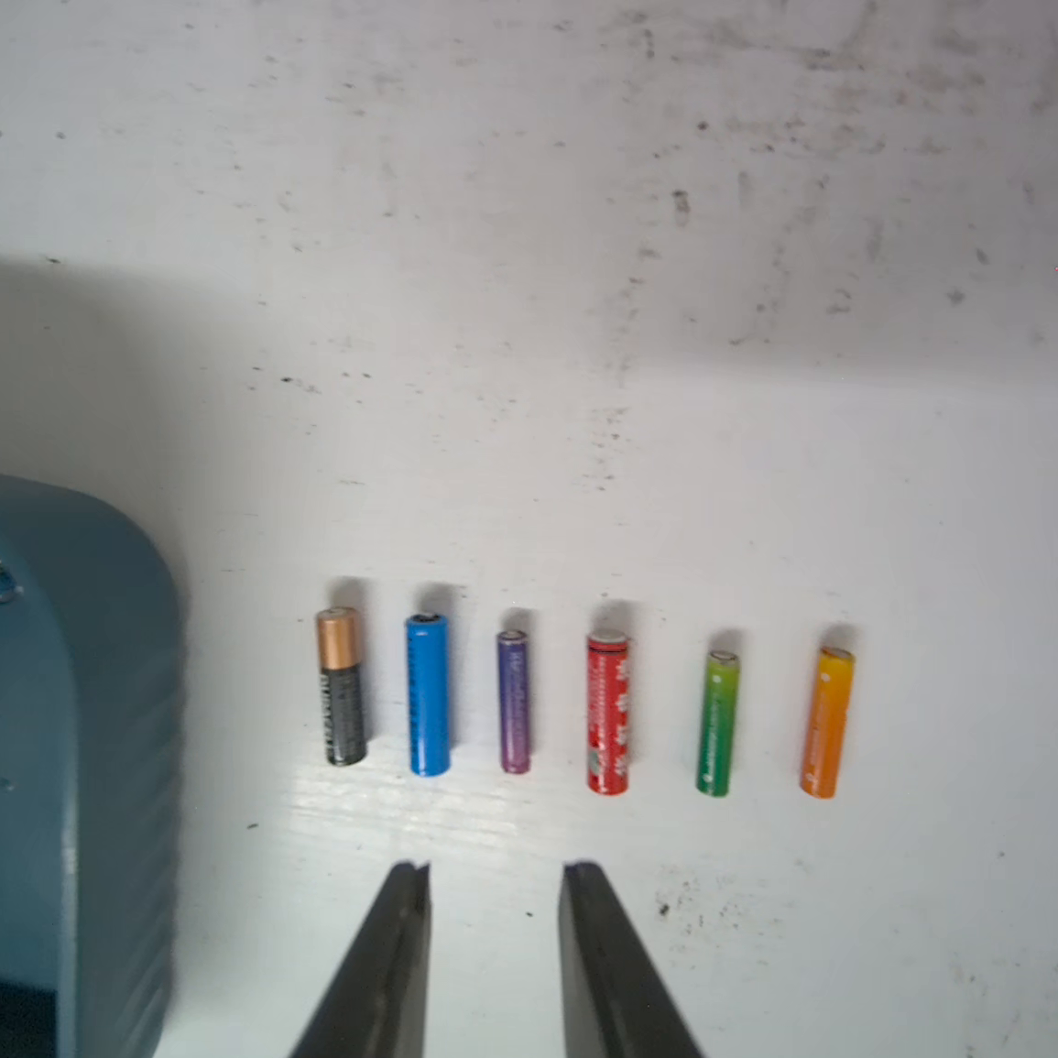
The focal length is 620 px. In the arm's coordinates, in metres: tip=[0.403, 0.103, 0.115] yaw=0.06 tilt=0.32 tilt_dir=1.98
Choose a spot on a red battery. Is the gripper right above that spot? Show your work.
Red battery: pixel (609, 647)
Where the gripper would land: (518, 664)
Error right in the picture ≈ 0.027 m
Error up in the picture ≈ 0.007 m
Picture right, in the arm's axes = (cos(yaw), sin(yaw)) = (cos(0.06), sin(0.06)) = (0.998, 0.060)
Picture up, in the arm's axes = (-sin(yaw), cos(yaw)) = (-0.060, 0.998)
Move = error right · picture right + error up · picture up = 0.027 · (0.998, 0.060) + 0.007 · (-0.060, 0.998) = (0.027, 0.009) m
New position = tip + move = (0.403, 0.103) + (0.027, 0.009) = (0.430, 0.112) m
Distance to move = √(0.027² + 0.009²) = 0.028 m
Lined up (within 0.02 m)? 0.028 ≥ 0.02, so no
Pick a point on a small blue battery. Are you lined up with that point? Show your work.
Small blue battery: pixel (426, 627)
Where the gripper would land: (518, 664)
Error right in the picture ≈ -0.028 m
Error up in the picture ≈ 0.011 m
Picture right, in the arm's axes = (cos(yaw), sin(yaw)) = (cos(0.06), sin(0.06)) = (0.998, 0.060)
Picture up, in the arm's axes = (-sin(yaw), cos(yaw)) = (-0.060, 0.998)
Move = error right · picture right + error up · picture up = -0.028 · (0.998, 0.060) + 0.011 · (-0.060, 0.998) = (-0.029, 0.009) m
New position = tip + move = (0.403, 0.103) + (-0.029, 0.009) = (0.374, 0.112) m
Distance to move = √((-0.029)² + 0.009²) = 0.030 m
Lined up (within 0.02 m)? 0.030 ≥ 0.02, so no
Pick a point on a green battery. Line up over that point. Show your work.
Green battery: pixel (725, 666)
Where the gripper would land: (518, 664)
Error right in the picture ≈ 0.062 m
Error up in the picture ≈ 0.002 m
Picture right, in the arm's axes = (cos(yaw), sin(yaw)) = (cos(0.06), sin(0.06)) = (0.998, 0.060)
Picture up, in the arm's axes = (-sin(yaw), cos(yaw)) = (-0.060, 0.998)
Move = error right · picture right + error up · picture up = 0.062 · (0.998, 0.060) + 0.002 · (-0.060, 0.998) = (0.062, 0.006) m
New position = tip + move = (0.403, 0.103) + (0.062, 0.006) = (0.465, 0.109) m
Distance to move = √(0.062² + 0.006²) = 0.062 m
Lined up before moving (within 0.02 m)? 0.062 ≥ 0.02, so no
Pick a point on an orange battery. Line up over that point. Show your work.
Orange battery: pixel (835, 670)
Where the gripper would land: (518, 664)
Error right in the picture ≈ 0.094 m
Error up in the picture ≈ 0.002 m
Picture right, in the arm's axes = (cos(yaw), sin(yaw)) = (cos(0.06), sin(0.06)) = (0.998, 0.060)
Picture up, in the arm's axes = (-sin(yaw), cos(yaw)) = (-0.060, 0.998)
Move = error right · picture right + error up · picture up = 0.094 · (0.998, 0.060) + 0.002 · (-0.060, 0.998) = (0.094, 0.008) m
New position = tip + move = (0.403, 0.103) + (0.094, 0.008) = (0.497, 0.111) m
Distance to move = √(0.094² + 0.008²) = 0.094 m
Lined up before moving (within 0.02 m)? 0.094 ≥ 0.02, so no
